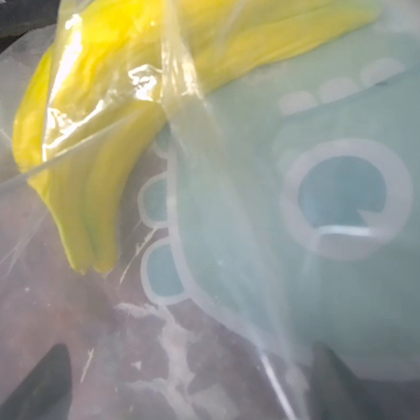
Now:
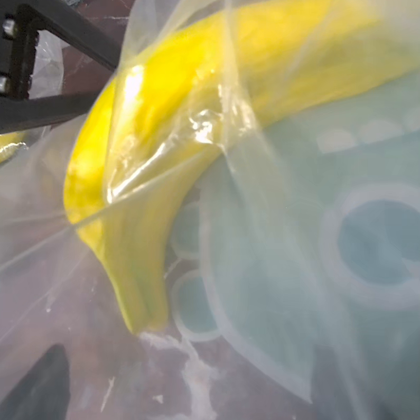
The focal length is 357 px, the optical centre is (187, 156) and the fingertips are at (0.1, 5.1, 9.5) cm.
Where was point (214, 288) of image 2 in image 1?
[181, 253]
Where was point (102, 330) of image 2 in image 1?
[80, 304]
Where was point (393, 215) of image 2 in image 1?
[350, 169]
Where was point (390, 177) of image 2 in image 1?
[348, 133]
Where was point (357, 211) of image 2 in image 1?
[317, 167]
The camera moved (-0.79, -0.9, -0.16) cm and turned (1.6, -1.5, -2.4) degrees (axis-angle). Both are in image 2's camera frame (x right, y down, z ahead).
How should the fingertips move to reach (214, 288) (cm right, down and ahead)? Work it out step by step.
Same point in image 1: (181, 253)
Lens distortion: small, but non-square pixels can throw off triangulation
Depth by eye ~ 14.6 cm
Right of the camera ~ 1.1 cm
Down from the camera ~ 5.0 cm
Offset = (right, down, depth) - fingertips = (1.1, 5.0, 14.6) - (0.1, 5.1, 9.5) = (1.0, -0.1, 5.1) cm
Between the fingers? no
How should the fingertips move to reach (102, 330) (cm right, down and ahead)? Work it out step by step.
Same point in image 1: (80, 304)
Lens distortion: small, but non-square pixels can throw off triangulation
Depth by eye ~ 16.5 cm
Right of the camera ~ -3.9 cm
Down from the camera ~ 7.5 cm
Offset = (right, down, depth) - fingertips = (-3.9, 7.5, 16.5) - (0.1, 5.1, 9.5) = (-4.0, 2.4, 7.0) cm
Between the fingers? no
